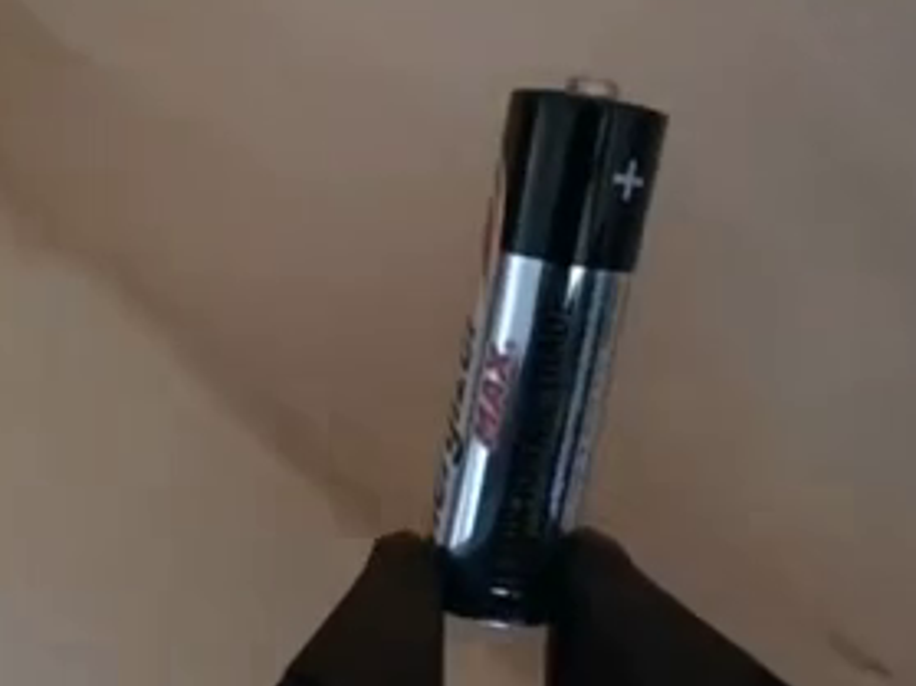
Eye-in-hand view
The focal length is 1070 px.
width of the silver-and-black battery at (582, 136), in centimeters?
1.3 centimeters

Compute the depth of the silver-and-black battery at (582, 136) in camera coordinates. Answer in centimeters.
About 9.2 centimeters from the camera.

